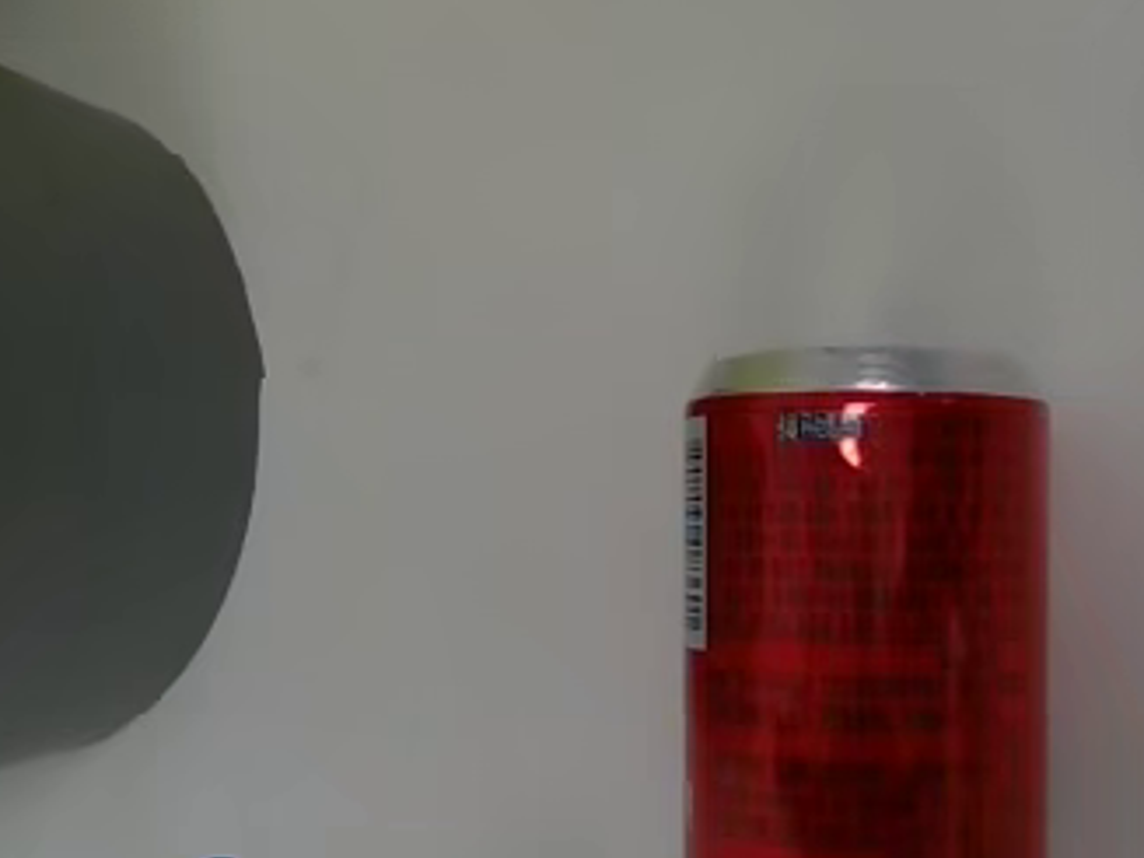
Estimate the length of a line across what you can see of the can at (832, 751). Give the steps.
Actual size ~ 4.9 cm
Endpoints: (687, 751), (1047, 751)
Size in pixels = 1047 - 687 = 360 px
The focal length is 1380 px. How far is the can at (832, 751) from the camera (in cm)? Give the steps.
Depth = focal length * actual size / size in pixels = 1380 * 4.9 / 360 = 18.8 cm
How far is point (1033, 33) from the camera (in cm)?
21.4
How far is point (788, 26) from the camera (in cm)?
23.5
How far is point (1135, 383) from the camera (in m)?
0.205
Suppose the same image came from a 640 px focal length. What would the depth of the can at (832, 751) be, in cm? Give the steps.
Depth = focal length * actual size / size in pixels = 640 * 4.9 / 360 = 8.7 cm
